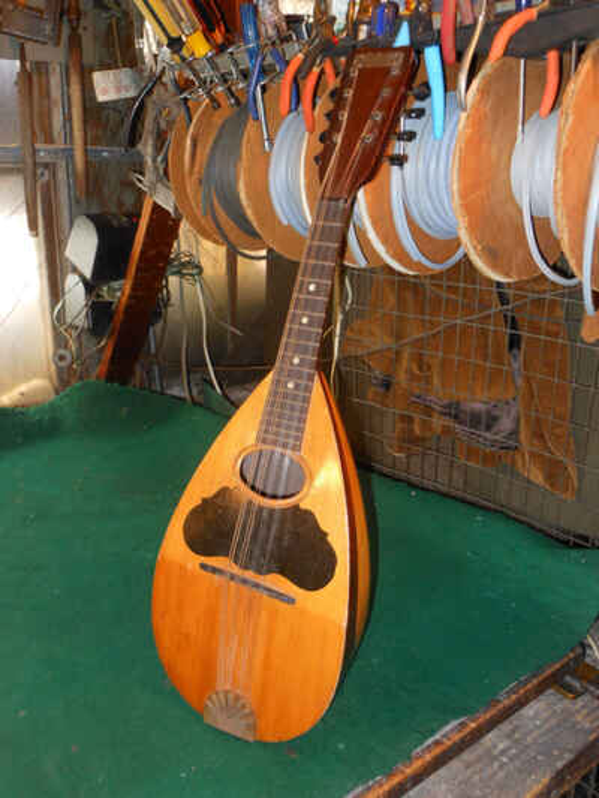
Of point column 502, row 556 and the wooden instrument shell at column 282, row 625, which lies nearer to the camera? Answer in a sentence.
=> The wooden instrument shell at column 282, row 625 is the nearer one.
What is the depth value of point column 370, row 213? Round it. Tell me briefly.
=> 0.90 m.
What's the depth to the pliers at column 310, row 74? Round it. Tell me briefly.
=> Somewhere near 0.94 m.
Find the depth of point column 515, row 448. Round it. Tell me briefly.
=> About 1.36 m from the camera.
